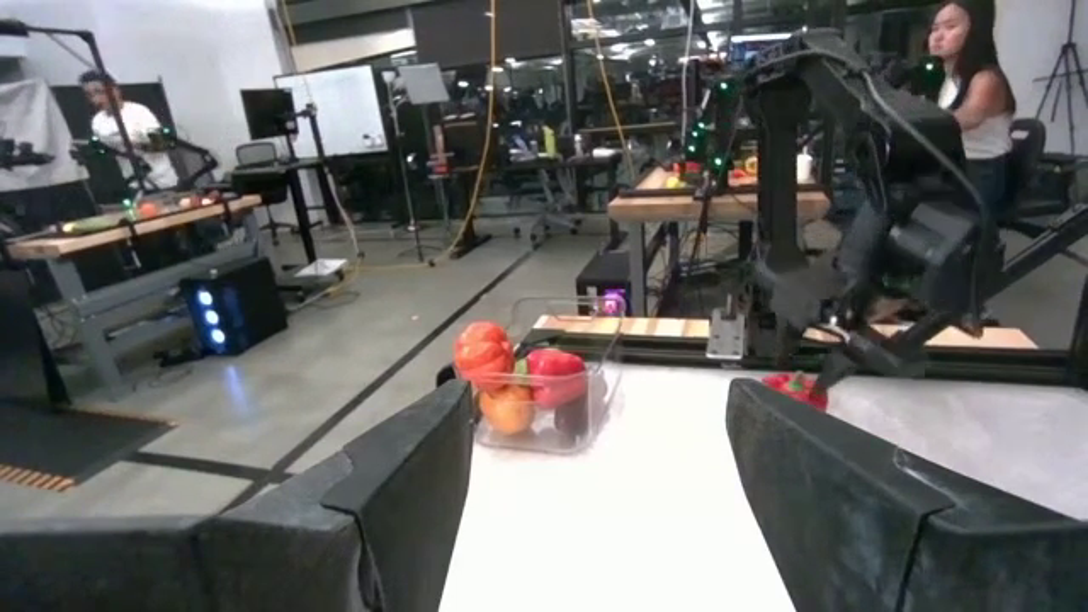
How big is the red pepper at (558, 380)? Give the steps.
Physical size ≈ 7.3 cm
Edge pixels: (551, 349), (565, 404)
Size in the image = √((565 − 551)² + (404 − 349)²) = 57 px
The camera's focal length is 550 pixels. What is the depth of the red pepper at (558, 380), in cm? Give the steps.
Distance from the camera = focal length × physical size ÷ size in the image = 550 × 7.3 ÷ 57 = 70.4 cm
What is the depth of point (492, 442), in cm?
68.0
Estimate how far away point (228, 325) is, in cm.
321.5
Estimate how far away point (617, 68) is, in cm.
443.5
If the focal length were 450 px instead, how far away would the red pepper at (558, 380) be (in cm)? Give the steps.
Distance from the camera = focal length × physical size ÷ size in the image = 450 × 7.3 ÷ 57 = 57.6 cm
